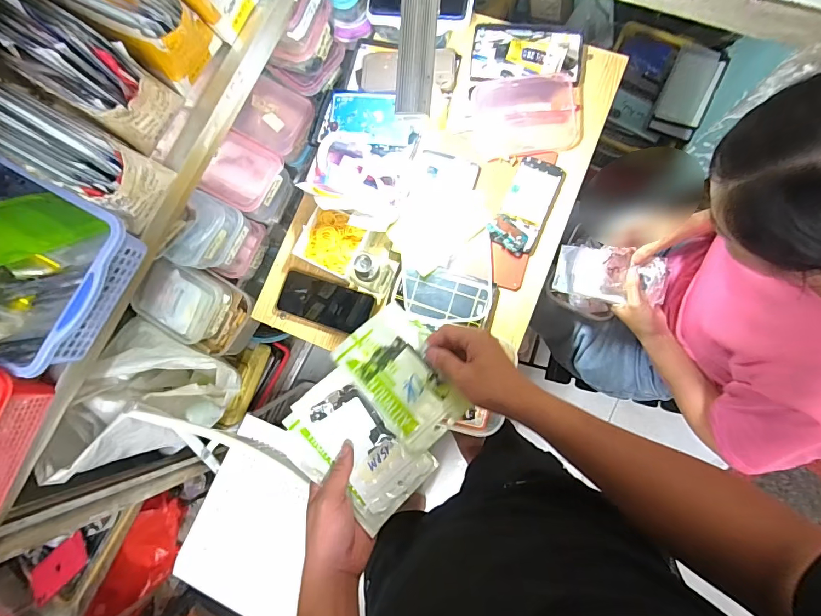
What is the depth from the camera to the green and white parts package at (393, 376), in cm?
48.8
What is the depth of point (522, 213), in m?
0.69
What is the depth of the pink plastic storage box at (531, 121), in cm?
70.4
